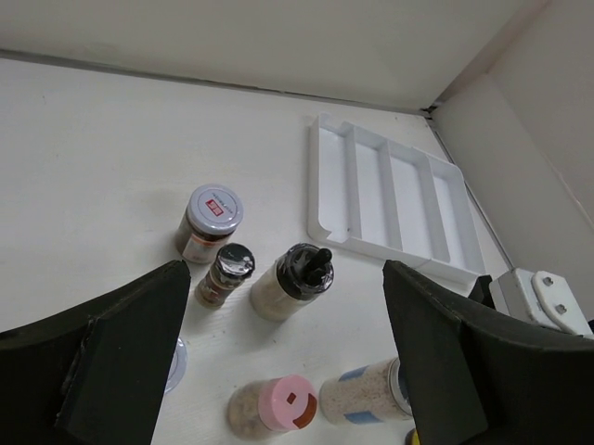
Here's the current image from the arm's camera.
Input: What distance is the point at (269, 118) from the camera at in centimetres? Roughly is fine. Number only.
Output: 66
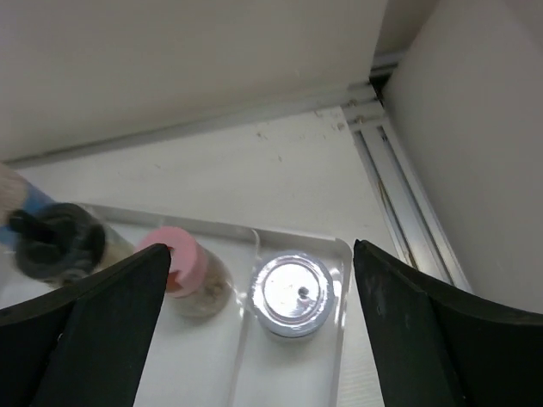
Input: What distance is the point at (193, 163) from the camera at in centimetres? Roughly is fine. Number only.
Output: 41
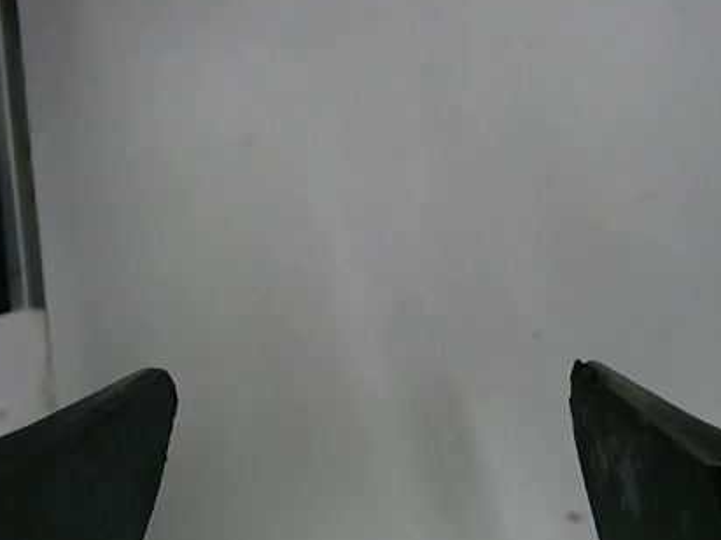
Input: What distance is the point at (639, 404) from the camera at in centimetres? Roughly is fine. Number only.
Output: 11
